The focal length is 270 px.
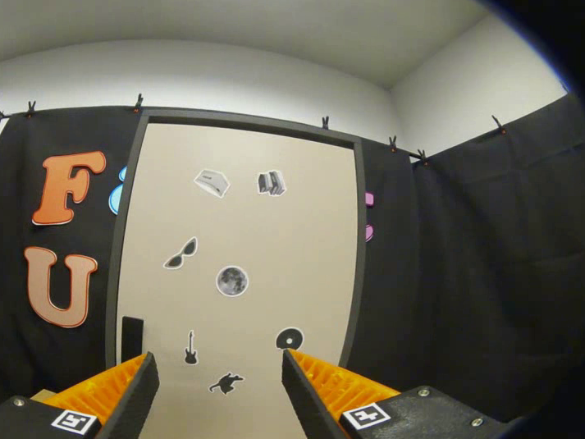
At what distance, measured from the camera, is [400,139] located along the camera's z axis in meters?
1.89

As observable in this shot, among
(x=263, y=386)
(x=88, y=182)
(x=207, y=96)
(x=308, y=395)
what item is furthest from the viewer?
(x=207, y=96)

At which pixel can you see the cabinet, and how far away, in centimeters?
[238, 262], 36.1 centimeters

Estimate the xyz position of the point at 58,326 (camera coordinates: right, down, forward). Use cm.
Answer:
(-81.2, 44.5, 59.2)

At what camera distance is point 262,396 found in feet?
1.09

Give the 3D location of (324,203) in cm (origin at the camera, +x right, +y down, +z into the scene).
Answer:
(5.3, -2.9, 42.9)

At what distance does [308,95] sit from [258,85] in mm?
350

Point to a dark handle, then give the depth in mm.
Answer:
[132, 338], 271 mm

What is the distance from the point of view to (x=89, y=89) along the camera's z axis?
1207 mm

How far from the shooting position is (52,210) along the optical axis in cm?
66.0

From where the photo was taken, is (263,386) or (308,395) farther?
(263,386)

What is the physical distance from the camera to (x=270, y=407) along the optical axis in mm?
333

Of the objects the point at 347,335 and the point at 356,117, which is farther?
the point at 356,117

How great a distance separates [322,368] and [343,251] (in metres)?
0.31

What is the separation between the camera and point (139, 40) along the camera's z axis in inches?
56.13

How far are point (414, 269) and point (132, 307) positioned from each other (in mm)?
1150

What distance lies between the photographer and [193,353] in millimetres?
309

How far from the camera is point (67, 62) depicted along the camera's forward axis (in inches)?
45.28

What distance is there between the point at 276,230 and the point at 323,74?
1.99 meters
